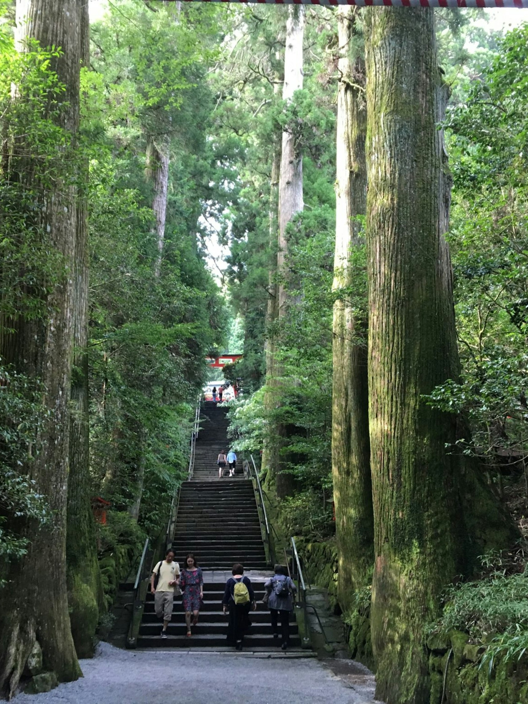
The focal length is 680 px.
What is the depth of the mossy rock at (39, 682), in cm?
638.7
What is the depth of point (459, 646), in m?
5.359
